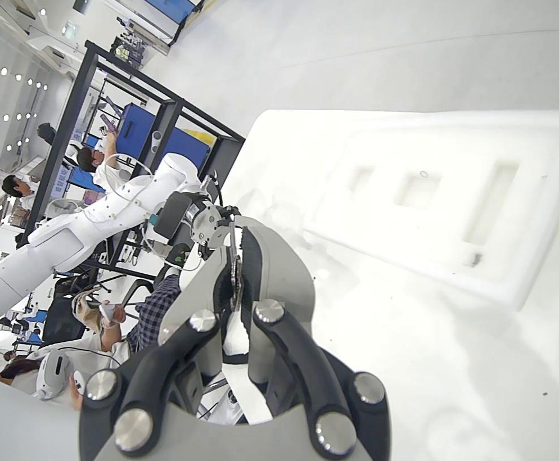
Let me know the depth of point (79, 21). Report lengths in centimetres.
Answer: It's 432.3 centimetres away.
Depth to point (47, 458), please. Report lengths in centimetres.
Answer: Around 30.3 centimetres.
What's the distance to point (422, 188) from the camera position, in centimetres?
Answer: I'd estimate 37.4 centimetres.
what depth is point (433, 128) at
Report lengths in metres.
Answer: Somewhere near 0.383 metres.
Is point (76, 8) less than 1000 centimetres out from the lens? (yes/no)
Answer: yes
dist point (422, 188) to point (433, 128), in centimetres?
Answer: Looks like 8.4 centimetres.
